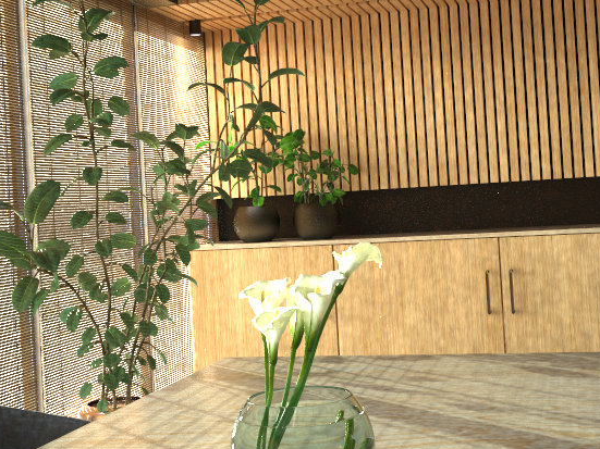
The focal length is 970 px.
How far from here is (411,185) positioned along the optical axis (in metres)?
7.73

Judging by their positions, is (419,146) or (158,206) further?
(419,146)

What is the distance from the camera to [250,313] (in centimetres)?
750

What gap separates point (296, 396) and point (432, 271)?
5285 mm

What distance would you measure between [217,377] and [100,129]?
2.22 metres

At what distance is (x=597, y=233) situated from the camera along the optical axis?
677 centimetres

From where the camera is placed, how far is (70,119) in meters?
5.41

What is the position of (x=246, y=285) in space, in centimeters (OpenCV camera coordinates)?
(-41, 47, 750)

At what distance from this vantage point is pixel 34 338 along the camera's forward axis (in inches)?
215

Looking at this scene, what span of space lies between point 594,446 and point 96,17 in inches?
140

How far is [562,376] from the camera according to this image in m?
3.26

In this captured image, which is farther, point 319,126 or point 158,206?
point 319,126

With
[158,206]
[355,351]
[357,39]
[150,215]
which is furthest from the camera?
[357,39]

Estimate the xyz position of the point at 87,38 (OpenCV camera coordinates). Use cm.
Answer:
(-108, -95, 491)

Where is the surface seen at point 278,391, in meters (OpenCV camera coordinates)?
(-0.05, 0.36, 2.08)

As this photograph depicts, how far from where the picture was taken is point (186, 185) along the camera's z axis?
6090 mm

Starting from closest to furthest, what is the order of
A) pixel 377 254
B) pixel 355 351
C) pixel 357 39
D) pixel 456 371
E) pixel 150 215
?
pixel 377 254 → pixel 456 371 → pixel 150 215 → pixel 355 351 → pixel 357 39

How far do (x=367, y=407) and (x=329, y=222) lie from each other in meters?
4.56

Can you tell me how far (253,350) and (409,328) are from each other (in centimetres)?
124

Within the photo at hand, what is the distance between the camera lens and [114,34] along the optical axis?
6574 mm

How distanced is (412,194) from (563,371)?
464 cm

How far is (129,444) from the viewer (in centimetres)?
268
